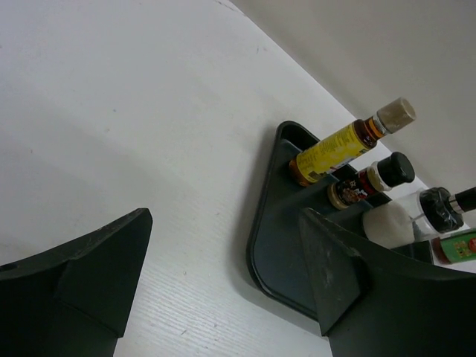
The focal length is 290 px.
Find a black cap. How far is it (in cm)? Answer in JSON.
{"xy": [396, 169], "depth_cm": 33.6}
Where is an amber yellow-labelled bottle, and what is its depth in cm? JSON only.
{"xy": [349, 143], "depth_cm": 31.6}
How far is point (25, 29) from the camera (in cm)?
25.7
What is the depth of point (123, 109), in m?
0.28
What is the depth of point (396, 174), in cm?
33.7
